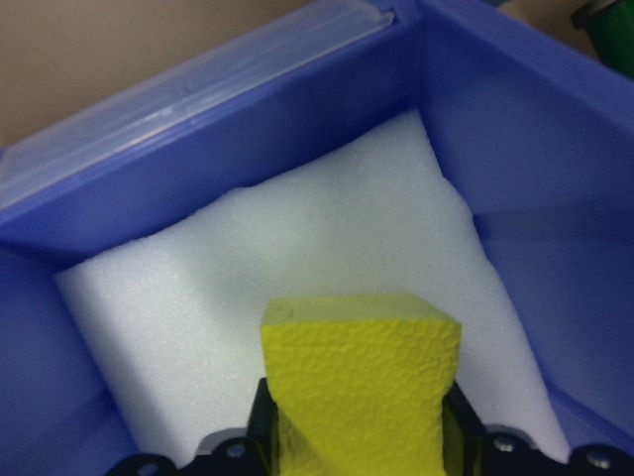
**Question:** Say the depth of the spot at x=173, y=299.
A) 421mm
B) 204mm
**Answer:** B

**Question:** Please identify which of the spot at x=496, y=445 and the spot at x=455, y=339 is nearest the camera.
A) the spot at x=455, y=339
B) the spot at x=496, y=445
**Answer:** B

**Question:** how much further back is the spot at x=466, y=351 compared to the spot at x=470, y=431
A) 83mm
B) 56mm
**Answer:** A

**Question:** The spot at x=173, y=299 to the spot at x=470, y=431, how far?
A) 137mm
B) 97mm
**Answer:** A

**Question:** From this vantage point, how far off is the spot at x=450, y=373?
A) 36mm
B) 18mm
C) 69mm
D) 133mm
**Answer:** D

